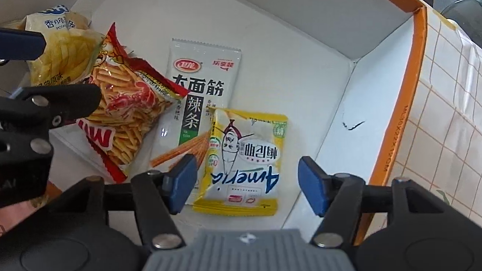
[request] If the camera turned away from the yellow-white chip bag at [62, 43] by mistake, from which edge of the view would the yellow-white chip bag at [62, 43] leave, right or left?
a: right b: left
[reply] b: left
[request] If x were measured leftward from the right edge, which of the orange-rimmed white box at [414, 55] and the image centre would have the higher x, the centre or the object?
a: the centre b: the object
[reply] a: the centre
